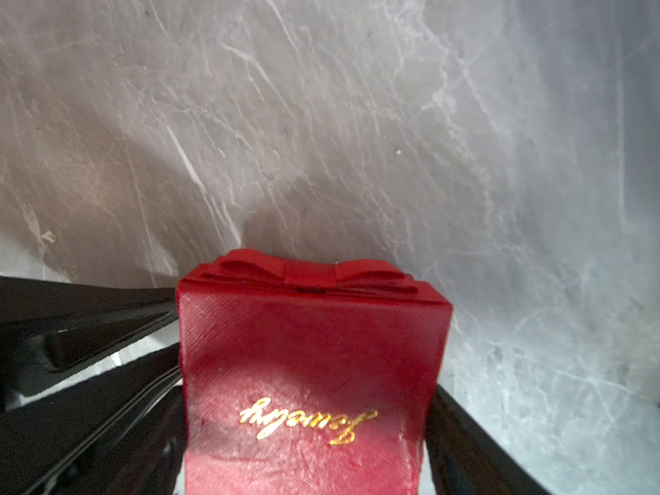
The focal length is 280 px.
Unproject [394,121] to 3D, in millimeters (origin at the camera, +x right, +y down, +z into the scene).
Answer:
(26, -48, 115)

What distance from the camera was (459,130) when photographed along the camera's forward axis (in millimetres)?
115

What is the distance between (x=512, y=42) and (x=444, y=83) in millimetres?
25

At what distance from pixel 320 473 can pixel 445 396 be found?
4.9cm

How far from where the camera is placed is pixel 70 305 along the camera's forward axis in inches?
3.54

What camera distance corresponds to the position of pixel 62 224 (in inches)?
5.27

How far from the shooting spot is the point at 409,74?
0.364 feet

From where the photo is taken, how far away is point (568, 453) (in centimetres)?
14.5

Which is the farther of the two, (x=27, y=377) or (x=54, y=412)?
(x=27, y=377)

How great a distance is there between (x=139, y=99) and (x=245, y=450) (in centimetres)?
14.2

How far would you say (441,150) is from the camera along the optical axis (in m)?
0.117

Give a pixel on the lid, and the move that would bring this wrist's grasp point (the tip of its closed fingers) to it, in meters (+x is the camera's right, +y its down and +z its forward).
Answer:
(313, 364), offset (0.003, -0.015, -0.008)

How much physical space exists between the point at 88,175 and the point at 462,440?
182mm

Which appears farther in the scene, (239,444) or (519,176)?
(519,176)

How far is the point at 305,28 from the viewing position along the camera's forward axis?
10.9cm

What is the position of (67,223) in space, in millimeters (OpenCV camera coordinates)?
(-139, -12, 134)

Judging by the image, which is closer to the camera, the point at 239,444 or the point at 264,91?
the point at 239,444

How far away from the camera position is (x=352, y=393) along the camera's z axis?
0.091 m
